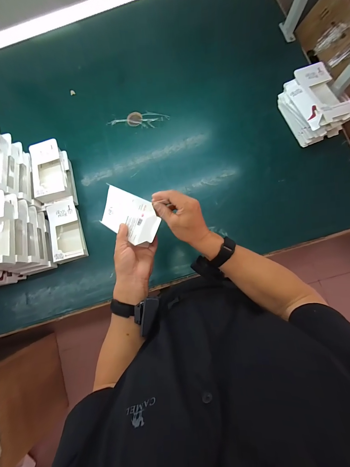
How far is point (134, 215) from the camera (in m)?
0.43
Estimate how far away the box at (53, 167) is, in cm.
66.4
